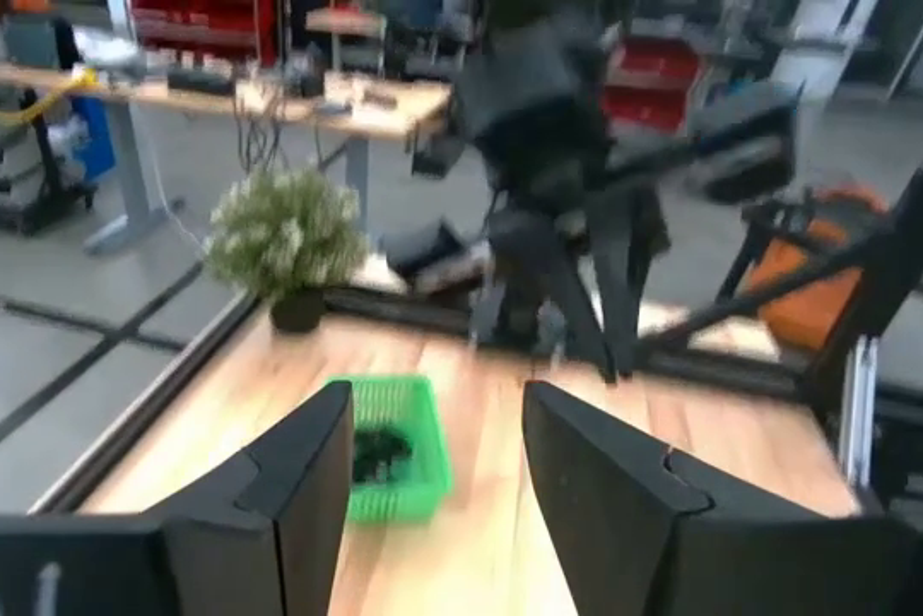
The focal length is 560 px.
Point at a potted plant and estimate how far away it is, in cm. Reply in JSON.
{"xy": [286, 245], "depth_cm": 62.3}
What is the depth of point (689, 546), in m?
0.056
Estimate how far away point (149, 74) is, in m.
2.293
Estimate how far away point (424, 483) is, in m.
0.543
